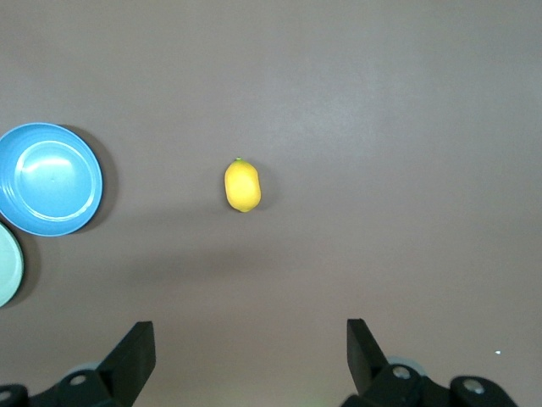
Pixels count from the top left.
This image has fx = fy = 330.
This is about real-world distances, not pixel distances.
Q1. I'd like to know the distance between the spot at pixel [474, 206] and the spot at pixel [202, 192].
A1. 49.8 cm

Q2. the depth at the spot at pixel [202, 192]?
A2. 59.2 cm

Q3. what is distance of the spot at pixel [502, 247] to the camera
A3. 60.9 cm

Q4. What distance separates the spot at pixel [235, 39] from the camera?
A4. 55.6 cm

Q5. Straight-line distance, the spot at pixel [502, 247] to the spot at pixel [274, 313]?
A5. 44.6 cm

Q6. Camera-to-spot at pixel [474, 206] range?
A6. 59.8 cm

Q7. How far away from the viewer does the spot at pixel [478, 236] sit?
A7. 60.6 cm

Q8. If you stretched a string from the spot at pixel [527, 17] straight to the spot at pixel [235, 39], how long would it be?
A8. 49.5 cm

